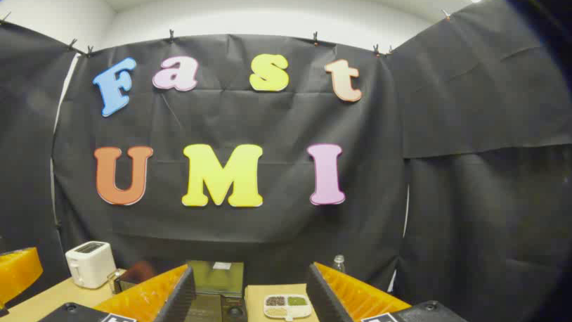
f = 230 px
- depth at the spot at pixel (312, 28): 127 centimetres
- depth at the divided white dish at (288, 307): 58 centimetres
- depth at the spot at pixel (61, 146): 61 centimetres
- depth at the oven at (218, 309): 40 centimetres
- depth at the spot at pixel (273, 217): 95 centimetres
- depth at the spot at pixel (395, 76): 121 centimetres
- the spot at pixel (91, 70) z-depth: 71 centimetres
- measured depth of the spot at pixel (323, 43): 124 centimetres
